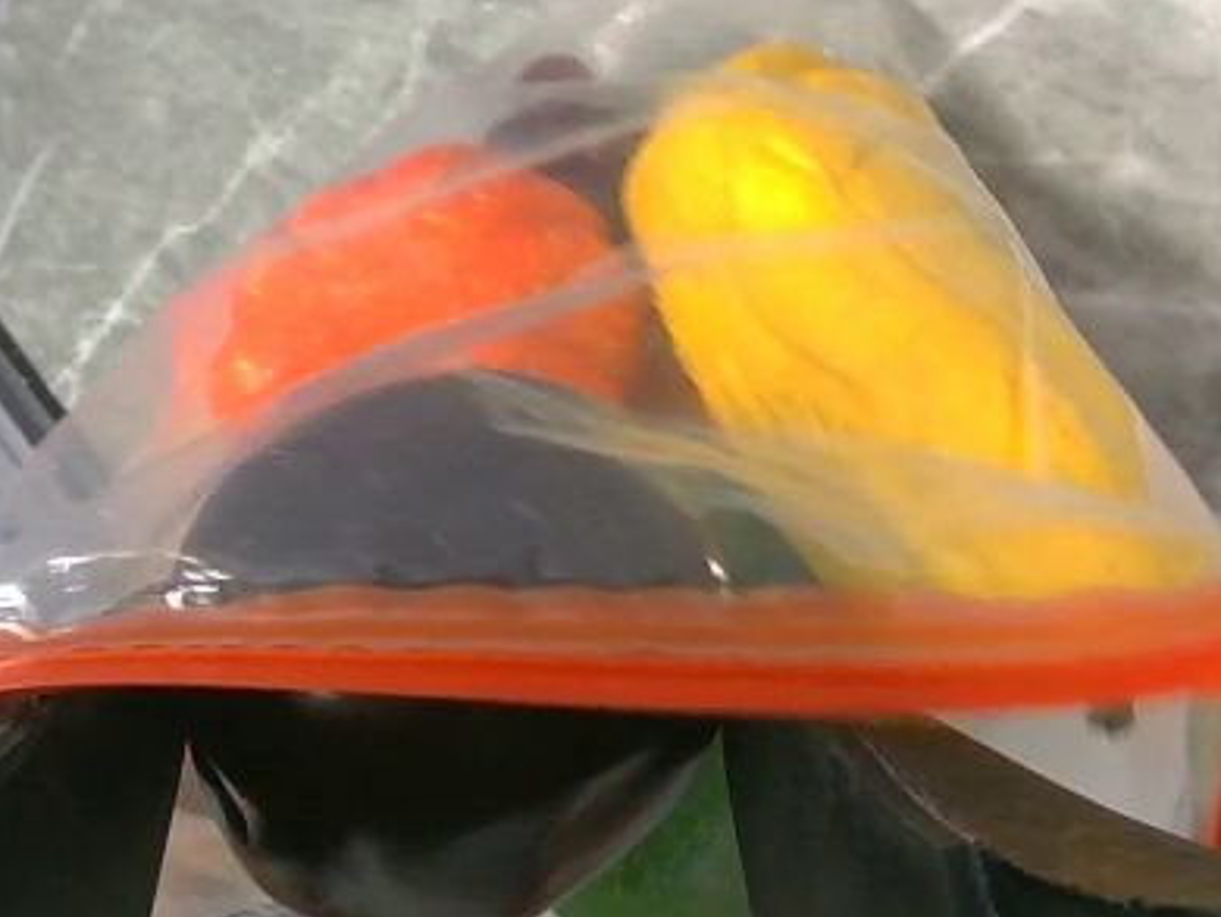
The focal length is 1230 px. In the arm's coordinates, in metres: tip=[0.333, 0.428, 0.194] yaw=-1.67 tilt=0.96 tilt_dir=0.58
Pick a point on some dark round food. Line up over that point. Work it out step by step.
Dark round food: at (405, 821)
Spot straight below the gripper: (452, 615)
Offset right in the picture ≈ 0.016 m, ignoring height (the point only appears left of the landing spot because of the viewpoint)
Offset up in the picture ≈ -0.012 m
Picture right, in the arm's axes = (cos(yaw), sin(yaw)) = (cos(-1.67), sin(-1.67)) = (-0.099, -0.995)
Picture up, in the arm's axes = (-sin(yaw), cos(yaw)) = (0.995, -0.099)
Move = offset right × picture right + offset up × picture up = 0.016 × (-0.099, -0.995) + (-0.012) × (0.995, -0.099) = (-0.014, -0.015) m
Goal = tip + move = (0.333, 0.428) + (-0.014, -0.015) = (0.319, 0.413) m
Length of the move = √((-0.014)² + (-0.015)²) = 0.021 m
Lined up before the move (within 0.02 m)? 0.021 ≥ 0.02, so no
